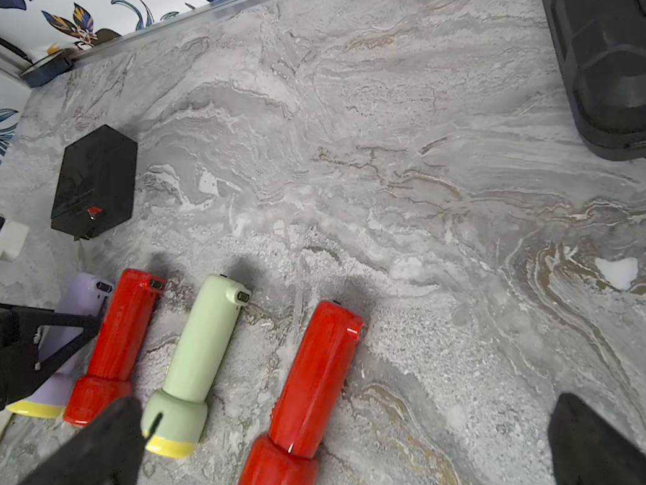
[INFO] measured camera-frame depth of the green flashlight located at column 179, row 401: 308 mm
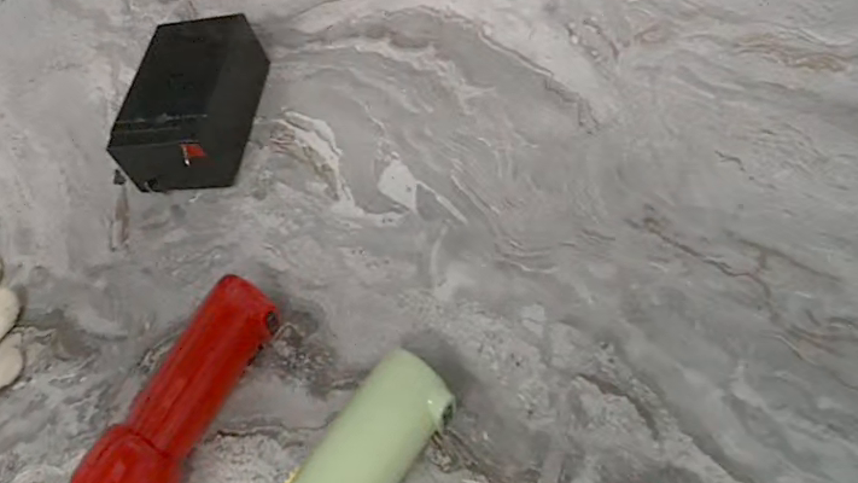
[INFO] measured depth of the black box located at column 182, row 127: 482 mm
